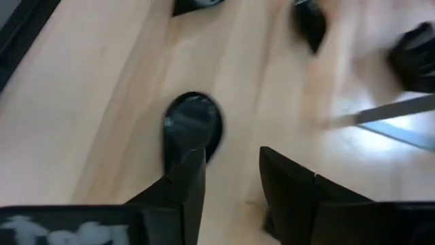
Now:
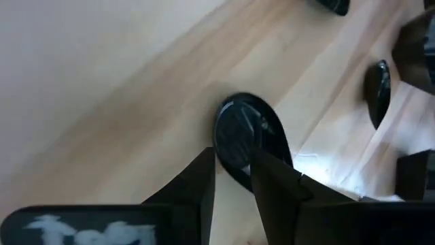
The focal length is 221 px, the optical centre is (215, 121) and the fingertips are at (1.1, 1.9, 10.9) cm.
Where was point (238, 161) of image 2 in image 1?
[205, 143]
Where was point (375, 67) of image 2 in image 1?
[295, 5]
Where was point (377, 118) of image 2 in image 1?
[313, 46]
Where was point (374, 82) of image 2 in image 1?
[302, 15]
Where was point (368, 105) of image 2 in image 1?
[306, 39]
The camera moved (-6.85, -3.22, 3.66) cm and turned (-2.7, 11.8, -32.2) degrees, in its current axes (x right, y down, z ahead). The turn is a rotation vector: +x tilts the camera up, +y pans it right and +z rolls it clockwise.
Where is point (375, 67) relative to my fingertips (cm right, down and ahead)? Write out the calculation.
Match in image 1: (295, 5)
Lens distortion: small
Without the rotation = (295, 5) rotated by (2.7, -11.8, 32.2) degrees = (298, 47)
Parallax in x = 298 − 375 = -77 px
Pixels from centre = 298 − 215 = 83 px
Depth = (focal length × move right − pixels from centre × move ahead) ÷ parallax = (221 × (-6.85) − 83 × 3.66) ÷ (-77) = (-1513.85 − 303.78) ÷ (-77) = -1817.63 ÷ (-77) = 23.6 cm
Right of the camera ≈ 17.3 cm
Down from the camera ≈ -5.9 cm
Offset = (right, down, depth) − fingertips = (17.3, -5.9, 23.6) − (1.1, 1.9, 10.9) = (16.2, -7.8, 12.7) cm
Between the fingers? no
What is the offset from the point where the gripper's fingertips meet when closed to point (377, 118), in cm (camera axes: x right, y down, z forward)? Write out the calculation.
Match in image 1: (313, 46)
Lens distortion: small
Without the rotation = (313, 46) rotated by (2.7, -11.8, 32.2) degrees = (290, 89)
Parallax in x = 290 − 377 = -87 px
Pixels from centre = 290 − 215 = 75 px
Depth = (focal length × move right − pixels from centre × move ahead) ÷ parallax = (221 × (-6.85) − 75 × 3.66) ÷ (-87) = (-1513.85 − 274.5) ÷ (-87) = -1788.35 ÷ (-87) = 20.6 cm
Right of the camera ≈ 15.3 cm
Down from the camera ≈ -0.3 cm
Offset = (right, down, depth) − fingertips = (15.3, -0.3, 20.6) − (1.1, 1.9, 10.9) = (14.2, -2.2, 9.7) cm
Between the fingers? no
